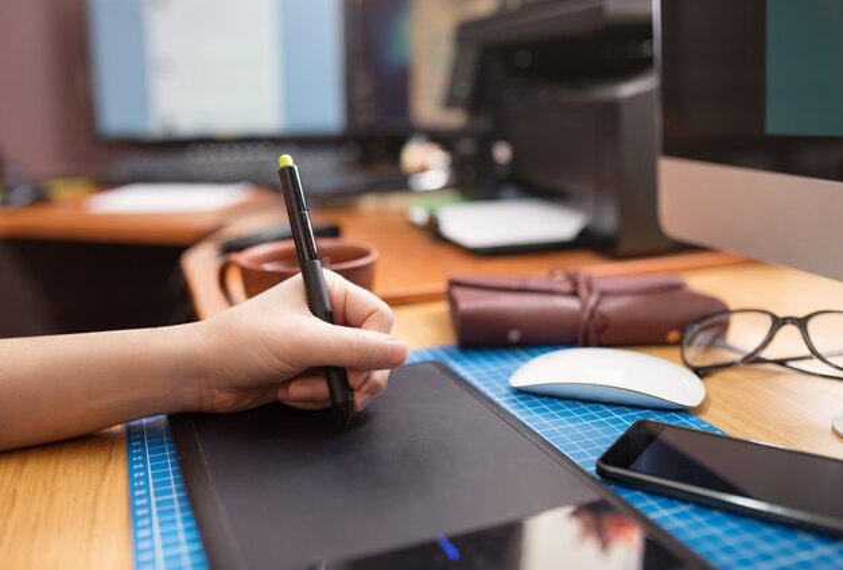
greater camera distance (the keyboard, the smartphone):
The keyboard.
3D distance between the keyboard at (256, 169) and the brown leather pouch at (572, 310):
92 cm.
the brown leather pouch camera depth:
86 cm.
